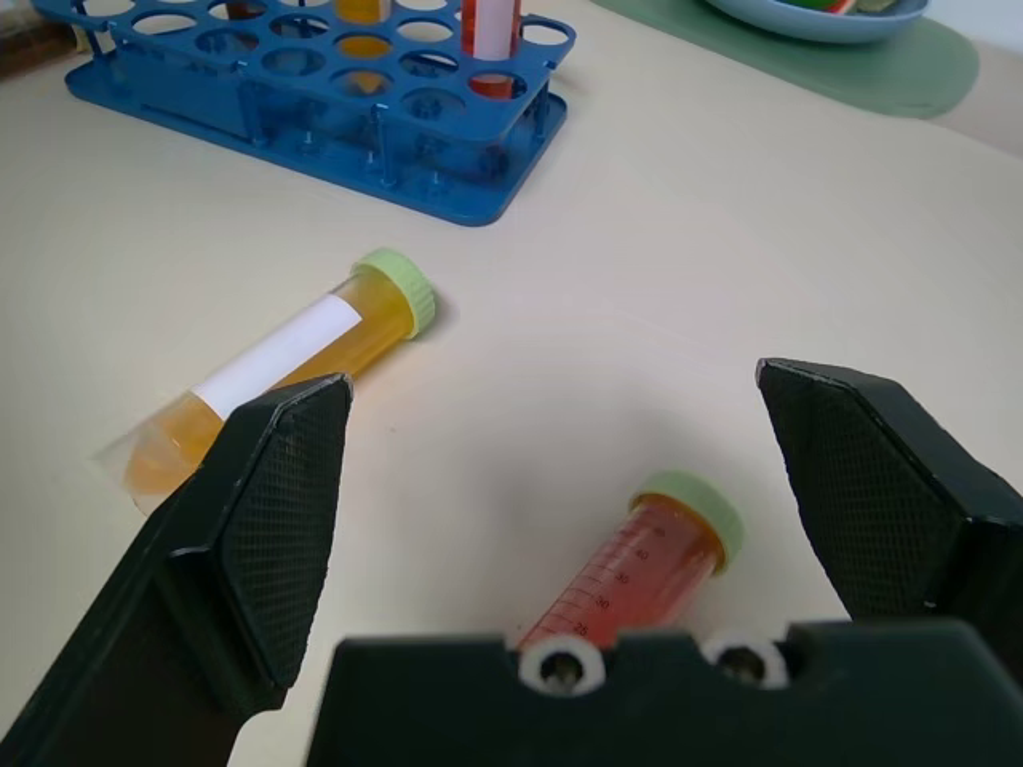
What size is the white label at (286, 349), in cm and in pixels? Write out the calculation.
Physical size: about 5.7 cm
Edge pixels: (208, 404), (349, 305)
Size in pixels = sqrt((349 - 208)^2 + (404 - 305)^2) = 172 px
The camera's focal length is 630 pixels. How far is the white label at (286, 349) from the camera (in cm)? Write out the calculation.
Depth = focal length * physical size / size in pixels = 630 * 5.7 / 172 = 20.9 cm
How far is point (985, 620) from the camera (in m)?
0.06
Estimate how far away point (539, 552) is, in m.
0.20
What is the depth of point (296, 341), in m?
0.21
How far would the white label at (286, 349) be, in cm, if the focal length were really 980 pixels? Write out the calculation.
Depth = focal length * physical size / size in pixels = 980 * 5.7 / 172 = 32.5 cm
